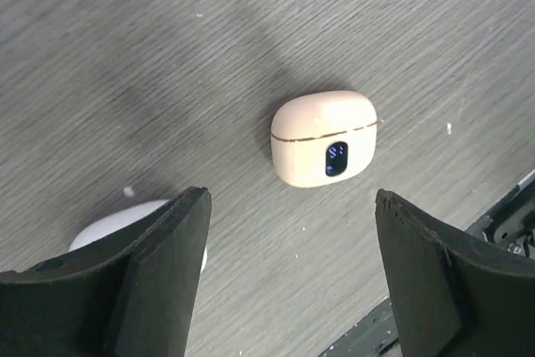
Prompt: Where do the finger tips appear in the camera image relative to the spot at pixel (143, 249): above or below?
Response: above

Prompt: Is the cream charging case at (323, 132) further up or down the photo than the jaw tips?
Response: up

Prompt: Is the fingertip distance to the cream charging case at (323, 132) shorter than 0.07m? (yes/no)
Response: yes

